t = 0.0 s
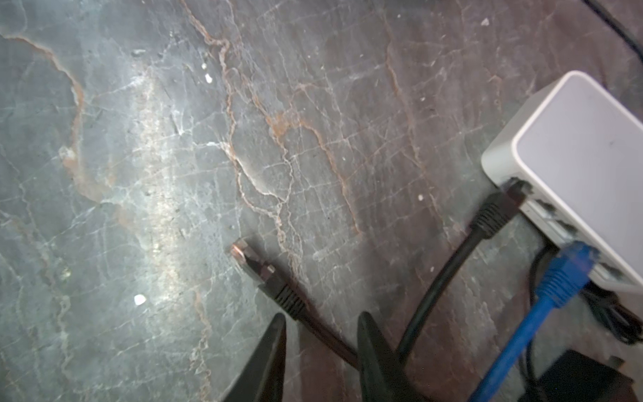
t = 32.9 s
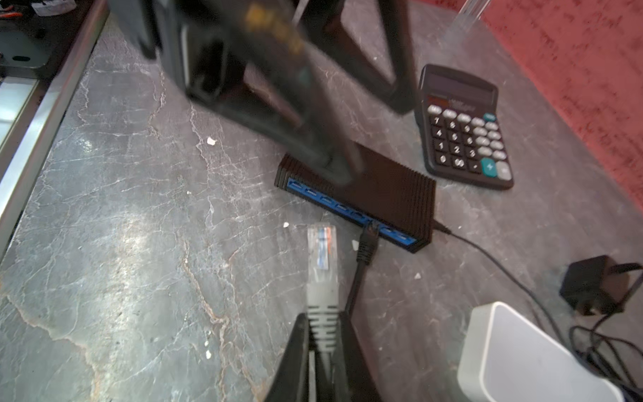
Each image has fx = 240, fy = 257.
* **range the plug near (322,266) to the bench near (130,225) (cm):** 15.6
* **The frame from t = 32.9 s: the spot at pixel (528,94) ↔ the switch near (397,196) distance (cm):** 43.9
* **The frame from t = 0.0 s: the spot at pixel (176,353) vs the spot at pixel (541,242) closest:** spot at pixel (176,353)
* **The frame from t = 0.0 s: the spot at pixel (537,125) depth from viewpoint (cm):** 12.5
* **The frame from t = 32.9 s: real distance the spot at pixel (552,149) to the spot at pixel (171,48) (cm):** 51.6
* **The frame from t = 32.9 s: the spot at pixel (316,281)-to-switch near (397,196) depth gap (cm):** 12.1
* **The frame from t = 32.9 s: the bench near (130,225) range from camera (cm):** 16.9
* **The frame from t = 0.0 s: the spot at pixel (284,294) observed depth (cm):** 10.8
